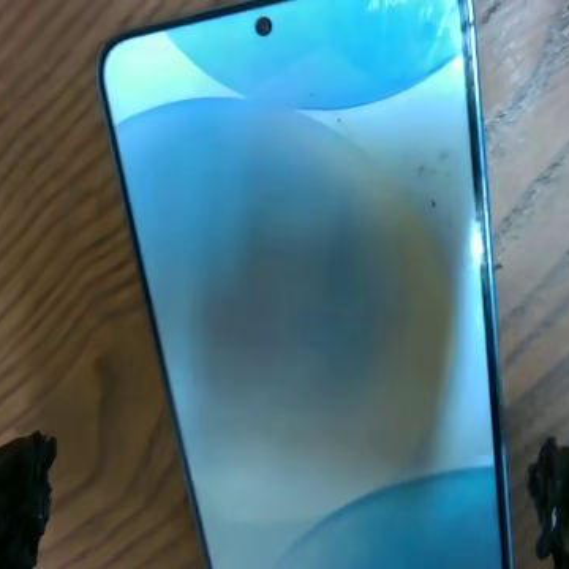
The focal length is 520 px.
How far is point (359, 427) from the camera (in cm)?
11.5
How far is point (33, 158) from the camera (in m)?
0.12
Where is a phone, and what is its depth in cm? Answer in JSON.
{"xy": [291, 108], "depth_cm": 10.0}
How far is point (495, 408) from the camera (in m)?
0.11
